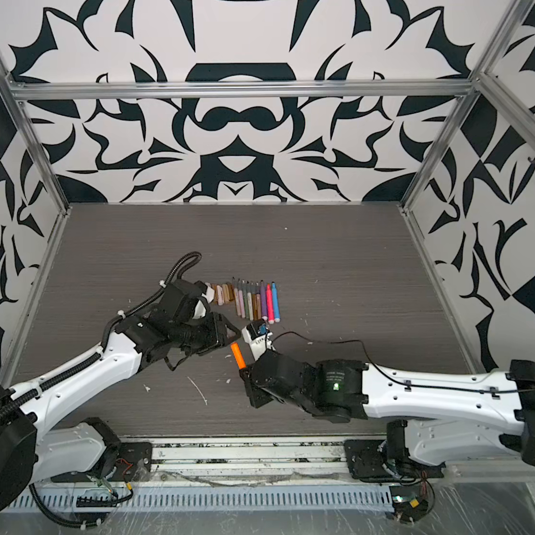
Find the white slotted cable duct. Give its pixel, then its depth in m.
(147, 498), 0.712 m
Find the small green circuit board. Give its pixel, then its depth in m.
(410, 509), 0.711 m
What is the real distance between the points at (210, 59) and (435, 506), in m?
1.075
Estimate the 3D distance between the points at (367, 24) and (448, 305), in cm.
78.0
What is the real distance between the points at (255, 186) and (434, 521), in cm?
93.7
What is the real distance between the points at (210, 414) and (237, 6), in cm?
92.0
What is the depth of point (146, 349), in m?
0.571
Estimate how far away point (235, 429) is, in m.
0.797
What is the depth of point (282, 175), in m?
1.191
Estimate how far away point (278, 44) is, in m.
0.883
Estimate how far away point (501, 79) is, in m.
0.880
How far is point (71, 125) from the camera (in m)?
1.043
